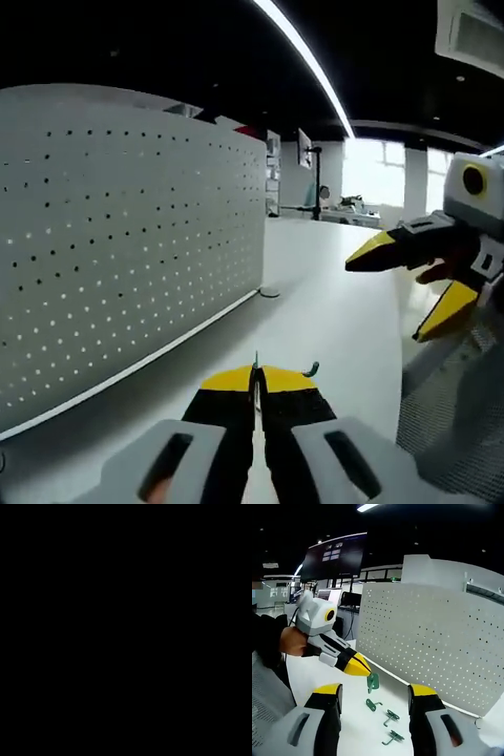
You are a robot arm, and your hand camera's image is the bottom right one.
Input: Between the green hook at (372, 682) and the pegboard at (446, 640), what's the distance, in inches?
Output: 10in
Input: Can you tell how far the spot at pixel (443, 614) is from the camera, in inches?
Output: 11in
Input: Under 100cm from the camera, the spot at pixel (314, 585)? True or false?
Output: False
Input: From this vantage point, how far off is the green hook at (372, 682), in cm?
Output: 20cm
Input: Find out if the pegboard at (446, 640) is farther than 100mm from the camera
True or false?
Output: True
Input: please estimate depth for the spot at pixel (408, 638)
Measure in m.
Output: 0.38m
